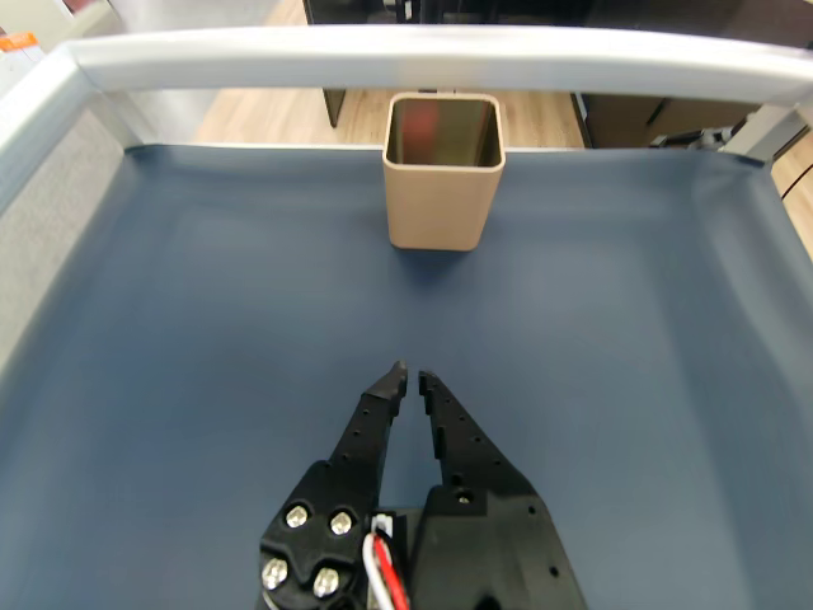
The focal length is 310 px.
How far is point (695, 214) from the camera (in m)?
0.26
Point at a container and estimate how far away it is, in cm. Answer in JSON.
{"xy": [445, 155], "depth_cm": 24.5}
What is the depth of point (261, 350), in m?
0.22
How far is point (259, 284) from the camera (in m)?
0.24
